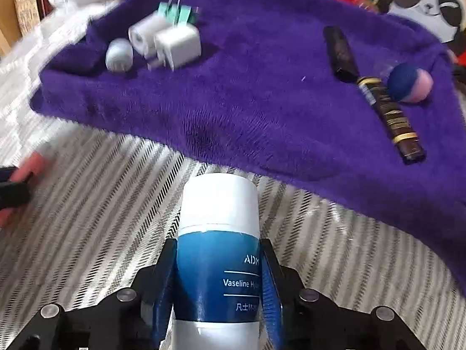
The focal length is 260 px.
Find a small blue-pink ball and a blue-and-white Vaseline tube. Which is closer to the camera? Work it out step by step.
Small blue-pink ball: at (409, 81), depth ≈ 14.8 cm
Blue-and-white Vaseline tube: at (218, 264), depth ≈ 9.0 cm
Depths: 9.0 < 14.8
Closer: blue-and-white Vaseline tube
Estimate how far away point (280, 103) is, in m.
0.171
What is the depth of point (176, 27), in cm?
18.1
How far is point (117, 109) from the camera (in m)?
0.149
